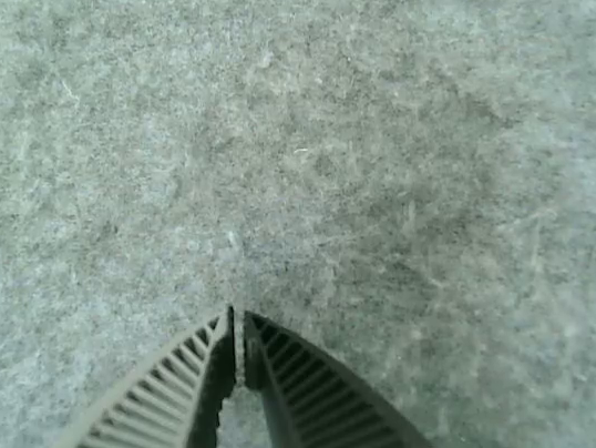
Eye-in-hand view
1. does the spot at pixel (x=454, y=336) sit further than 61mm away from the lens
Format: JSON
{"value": true}
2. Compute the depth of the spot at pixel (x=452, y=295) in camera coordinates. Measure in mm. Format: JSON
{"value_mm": 146}
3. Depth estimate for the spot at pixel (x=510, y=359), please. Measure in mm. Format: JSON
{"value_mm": 144}
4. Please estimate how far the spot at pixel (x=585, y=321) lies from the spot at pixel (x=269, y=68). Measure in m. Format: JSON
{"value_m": 0.12}
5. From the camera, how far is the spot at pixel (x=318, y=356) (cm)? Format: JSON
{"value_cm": 11}
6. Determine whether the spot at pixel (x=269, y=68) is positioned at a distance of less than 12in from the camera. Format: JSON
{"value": true}
